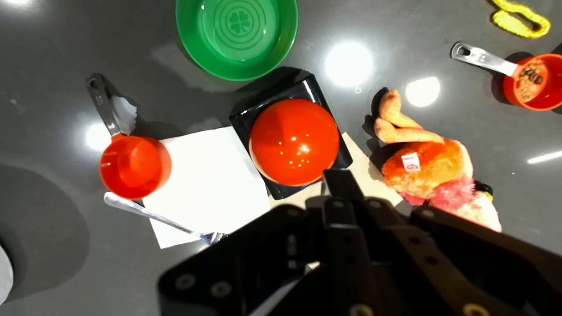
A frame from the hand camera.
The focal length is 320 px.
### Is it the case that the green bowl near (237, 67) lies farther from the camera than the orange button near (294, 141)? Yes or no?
yes

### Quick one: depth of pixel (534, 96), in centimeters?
approximately 39.5 centimeters

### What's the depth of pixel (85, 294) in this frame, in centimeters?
approximately 47.3 centimeters

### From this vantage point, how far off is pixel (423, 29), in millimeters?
approximately 375 millimeters

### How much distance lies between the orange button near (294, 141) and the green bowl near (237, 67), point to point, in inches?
approximately 5.0 inches

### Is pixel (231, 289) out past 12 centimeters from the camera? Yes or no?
no

